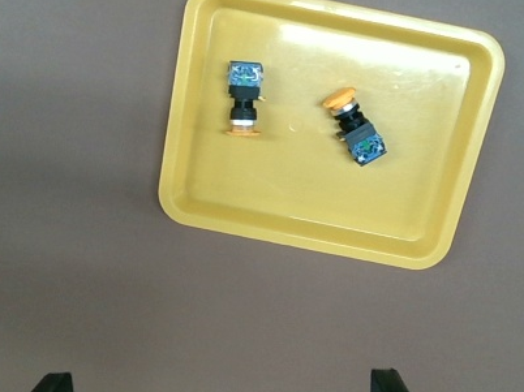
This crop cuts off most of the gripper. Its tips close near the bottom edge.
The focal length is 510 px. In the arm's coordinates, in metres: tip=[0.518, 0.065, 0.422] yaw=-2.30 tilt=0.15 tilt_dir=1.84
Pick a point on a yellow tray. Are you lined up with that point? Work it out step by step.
Yellow tray: pixel (288, 185)
Spot straight below the gripper: (272, 158)
Offset right in the image ≈ 0.019 m
Offset up in the image ≈ -0.032 m
Image right, in the arm's axes = (cos(yaw), sin(yaw)) = (cos(-2.30), sin(-2.30)) = (-0.666, -0.746)
Image up, in the arm's axes = (-sin(yaw), cos(yaw)) = (0.746, -0.666)
Move = offset right * image right + offset up * image up = 0.019 * (-0.666, -0.746) + (-0.032) * (0.746, -0.666) = (-0.037, 0.007) m
Target = tip + move = (0.518, 0.065) + (-0.037, 0.007) = (0.481, 0.072) m
Distance to move = sqrt((-0.037)^2 + 0.007^2) = 0.038 m
Lined up (within 0.02 m)? 0.038 >= 0.02, so no
